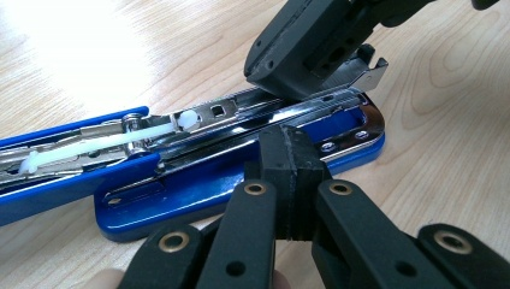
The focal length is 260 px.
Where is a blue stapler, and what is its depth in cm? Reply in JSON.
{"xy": [156, 165], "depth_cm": 9.2}
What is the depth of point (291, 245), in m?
0.104
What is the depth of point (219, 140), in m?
0.104
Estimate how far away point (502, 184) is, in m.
0.123
